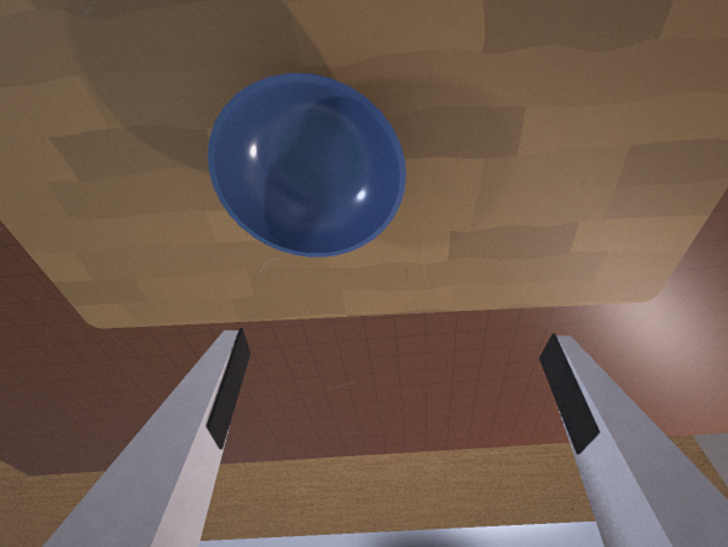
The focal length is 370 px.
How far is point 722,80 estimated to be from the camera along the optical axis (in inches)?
7.28

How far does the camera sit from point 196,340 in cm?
31.9

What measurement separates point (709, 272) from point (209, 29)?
35.8cm

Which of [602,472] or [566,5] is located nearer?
[602,472]

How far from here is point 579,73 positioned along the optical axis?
183 millimetres

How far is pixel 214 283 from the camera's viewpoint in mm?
274

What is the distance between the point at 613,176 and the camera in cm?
21.9

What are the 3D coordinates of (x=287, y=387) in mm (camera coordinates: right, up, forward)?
(-76, -113, 367)

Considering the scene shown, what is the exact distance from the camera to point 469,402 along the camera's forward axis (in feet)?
1.272

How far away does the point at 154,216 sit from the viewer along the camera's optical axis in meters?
0.237

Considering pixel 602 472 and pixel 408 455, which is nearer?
pixel 602 472

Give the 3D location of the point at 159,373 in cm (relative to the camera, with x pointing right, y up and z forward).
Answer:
(-19.1, -9.4, 35.0)

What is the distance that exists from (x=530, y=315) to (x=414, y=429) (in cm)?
20.7

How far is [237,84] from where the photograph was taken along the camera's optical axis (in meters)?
0.187

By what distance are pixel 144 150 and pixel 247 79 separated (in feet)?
0.241

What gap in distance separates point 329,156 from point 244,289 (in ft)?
0.413

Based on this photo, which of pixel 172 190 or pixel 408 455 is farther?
pixel 408 455
